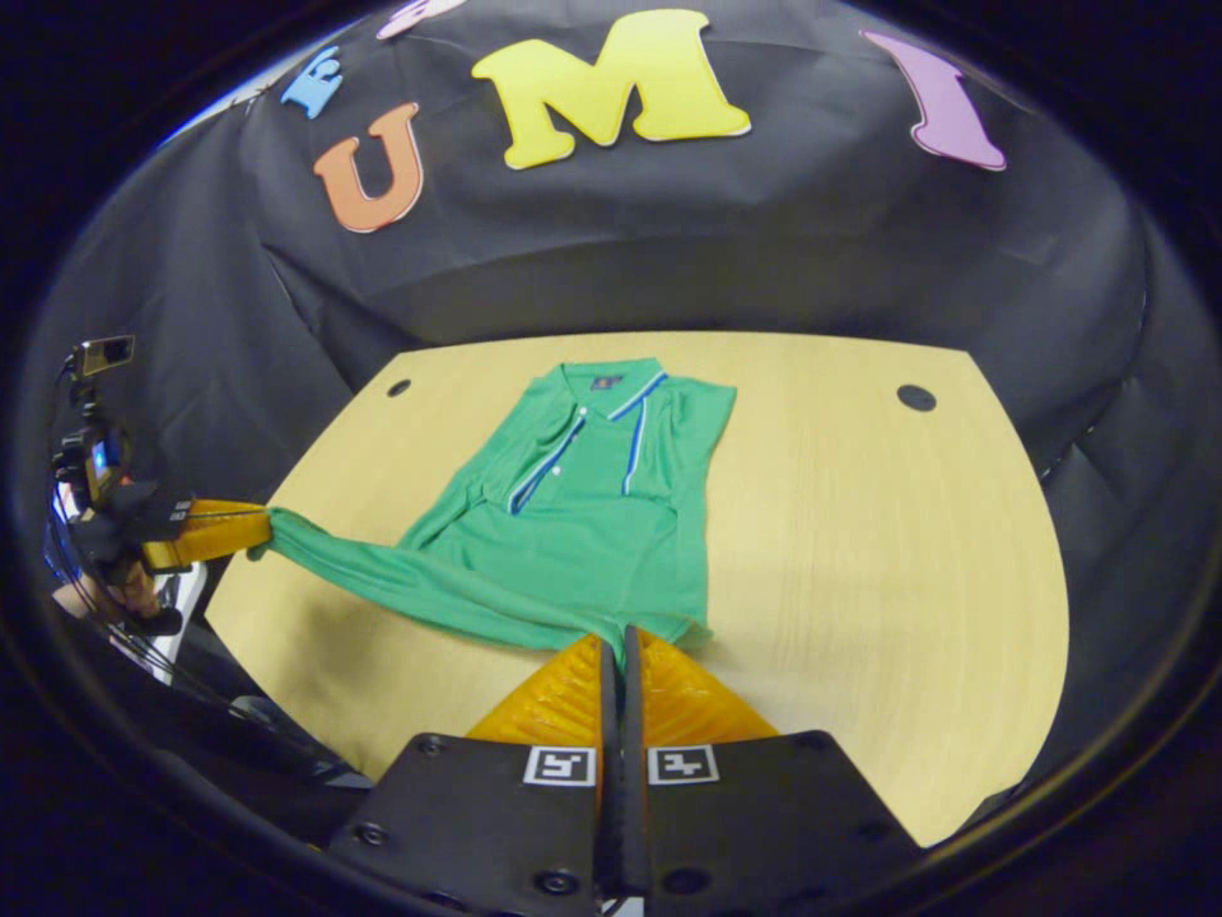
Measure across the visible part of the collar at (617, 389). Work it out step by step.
Real size ≈ 12.4 cm
Edges: (565, 393), (654, 387)
Size in pixels = √((654 − 565)² + (393 − 387)²) = 89 px
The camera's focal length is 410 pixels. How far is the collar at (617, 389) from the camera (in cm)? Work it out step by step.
Distance = focal length × real size ÷ size in pixels = 410 × 12.4 ÷ 89 = 57.1 cm
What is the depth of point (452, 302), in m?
0.678
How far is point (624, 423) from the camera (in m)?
0.484
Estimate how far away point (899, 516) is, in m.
0.307
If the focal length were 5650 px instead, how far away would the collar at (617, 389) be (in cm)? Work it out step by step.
Distance = focal length × real size ÷ size in pixels = 5650 × 12.4 ÷ 89 = 787.2 cm
